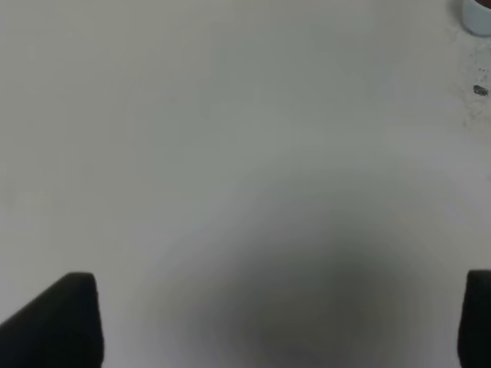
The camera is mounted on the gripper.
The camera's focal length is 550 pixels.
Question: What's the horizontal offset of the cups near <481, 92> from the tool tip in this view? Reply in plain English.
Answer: That's 16.0 centimetres right.

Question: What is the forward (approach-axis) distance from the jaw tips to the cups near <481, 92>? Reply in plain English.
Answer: Around 31.8 centimetres forward.

